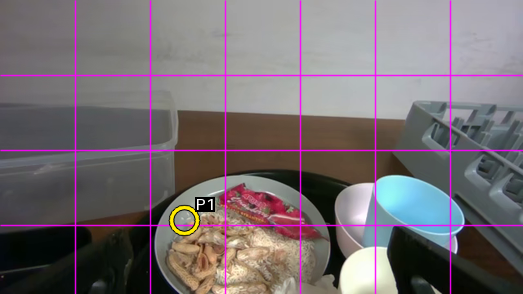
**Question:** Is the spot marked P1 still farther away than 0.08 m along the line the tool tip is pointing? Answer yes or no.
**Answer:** yes

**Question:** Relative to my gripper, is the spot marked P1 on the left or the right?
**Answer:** left

